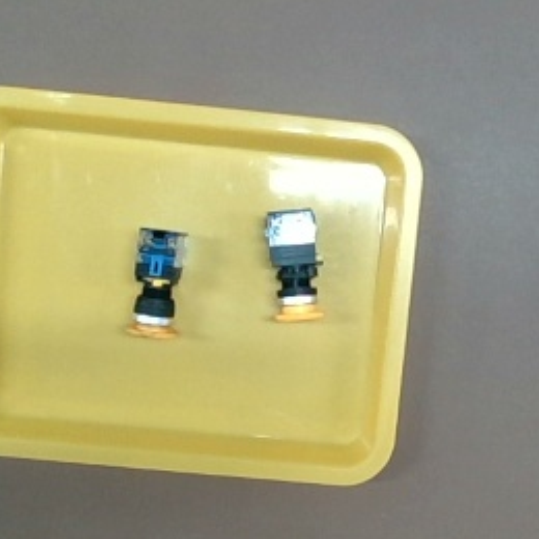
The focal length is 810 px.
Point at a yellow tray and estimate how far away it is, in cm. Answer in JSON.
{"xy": [253, 396], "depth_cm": 61.0}
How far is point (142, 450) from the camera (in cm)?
58.7
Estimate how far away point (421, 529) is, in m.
0.624
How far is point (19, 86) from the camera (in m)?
0.579
